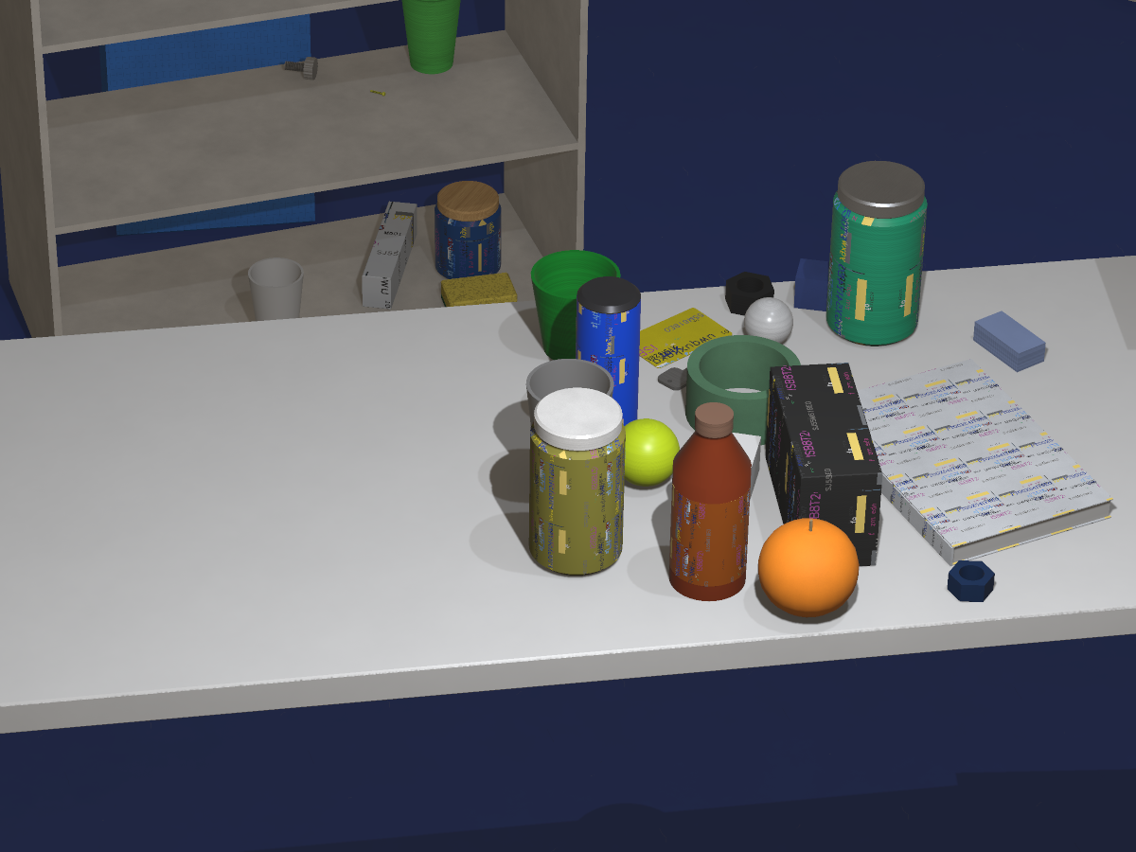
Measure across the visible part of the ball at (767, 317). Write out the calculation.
True span ≈ 4.1 cm
Endpoints: (746, 312), (792, 324)
Span in pixels = √((792 - 746)² + (324 - 312)²) = 48 px
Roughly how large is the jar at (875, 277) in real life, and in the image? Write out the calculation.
True span ≈ 16.1 cm
Endpoints: (871, 346), (882, 160)
Span in pixels = √((882 - 871)² + (346 - 160)²) = 186 px
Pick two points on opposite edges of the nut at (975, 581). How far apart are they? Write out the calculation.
True span ≈ 3.6 cm
Endpoints: (948, 581), (993, 581)
Span in pixels = 993 - 948 = 45 px
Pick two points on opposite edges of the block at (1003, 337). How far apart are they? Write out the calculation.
True span ≈ 6.5 cm
Endpoints: (979, 320), (1039, 363)
Span in pixels = √((1039 - 979)² + (363 - 320)²) = 74 px
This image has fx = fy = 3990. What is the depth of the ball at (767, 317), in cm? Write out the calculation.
Distance = focal length · true span / span in pixels = 3990 · 4.1 / 48 = 340.8 cm
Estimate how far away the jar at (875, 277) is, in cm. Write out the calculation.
Distance = focal length · true span / span in pixels = 3990 · 16.1 / 186 = 345.4 cm
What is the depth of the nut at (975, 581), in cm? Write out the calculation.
Distance = focal length · true span / span in pixels = 3990 · 3.6 / 45 = 319.2 cm
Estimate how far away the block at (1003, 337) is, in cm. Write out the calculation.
Distance = focal length · true span / span in pixels = 3990 · 6.5 / 74 = 350.5 cm
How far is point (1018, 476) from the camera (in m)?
3.283
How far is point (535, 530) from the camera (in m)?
3.187
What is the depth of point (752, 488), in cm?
328.6
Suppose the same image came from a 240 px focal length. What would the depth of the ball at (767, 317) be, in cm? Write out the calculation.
Distance = focal length · true span / span in pixels = 240 · 4.1 / 48 = 20.5 cm
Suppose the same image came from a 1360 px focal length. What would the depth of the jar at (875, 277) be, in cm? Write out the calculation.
Distance = focal length · true span / span in pixels = 1360 · 16.1 / 186 = 117.7 cm
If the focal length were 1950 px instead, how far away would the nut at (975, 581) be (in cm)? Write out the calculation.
Distance = focal length · true span / span in pixels = 1950 · 3.6 / 45 = 156.0 cm
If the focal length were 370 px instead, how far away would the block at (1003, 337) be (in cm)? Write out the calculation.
Distance = focal length · true span / span in pixels = 370 · 6.5 / 74 = 32.5 cm
